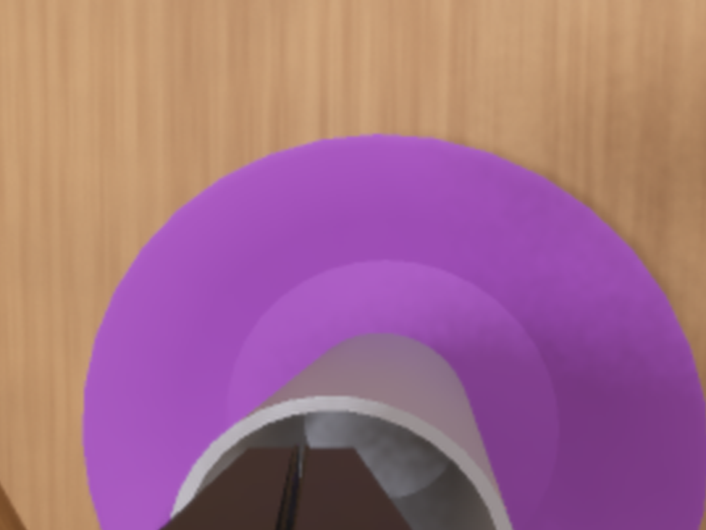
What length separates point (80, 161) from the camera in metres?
0.301

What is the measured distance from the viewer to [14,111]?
11.83 inches

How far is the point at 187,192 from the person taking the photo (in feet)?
0.980

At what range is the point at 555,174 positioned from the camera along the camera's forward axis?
0.284 meters

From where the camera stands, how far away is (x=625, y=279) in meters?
0.267
